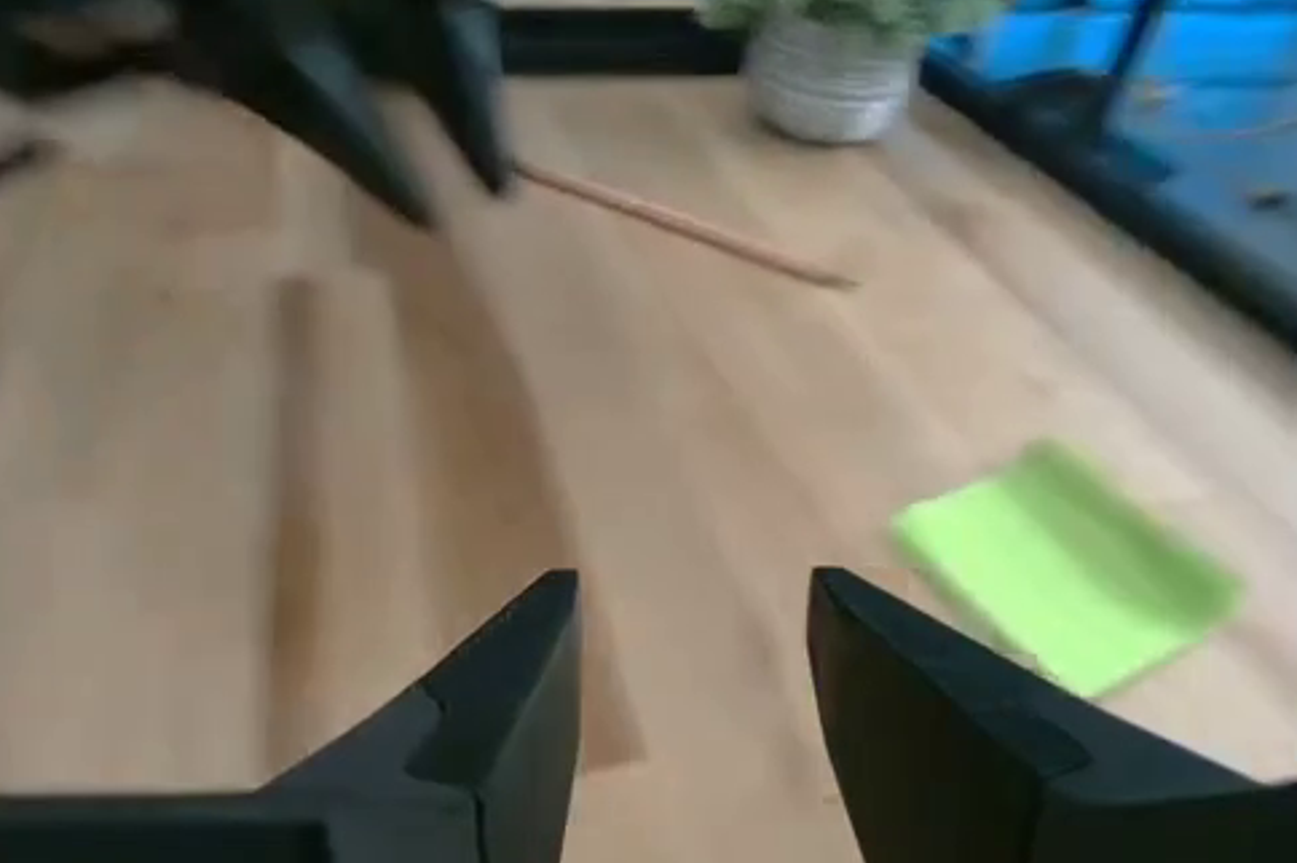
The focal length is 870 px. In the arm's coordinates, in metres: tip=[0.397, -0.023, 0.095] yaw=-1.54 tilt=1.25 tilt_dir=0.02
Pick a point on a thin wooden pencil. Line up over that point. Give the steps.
Thin wooden pencil: at (676, 221)
Going straight down, the gripper lands: below the picture
Offset right in the picture ≈ 0.015 m
Offset up in the picture ≈ 0.308 m
Picture right, in the arm's axes = (cos(yaw), sin(yaw)) = (cos(-1.54), sin(-1.54)) = (0.031, -1.000)
Picture up, in the arm's axes = (-sin(yaw), cos(yaw)) = (1.000, 0.031)
Move = offset right × picture right + offset up × picture up = 0.015 × (0.031, -1.000) + 0.308 × (1.000, 0.031) = (0.308, -0.005) m
Target = tip + move = (0.397, -0.023) + (0.308, -0.005) = (0.705, -0.028) m
Length of the move = √(0.308² + (-0.005)²) = 0.308 m
Lined up already (within 0.02 m)? 0.308 ≥ 0.02, so no
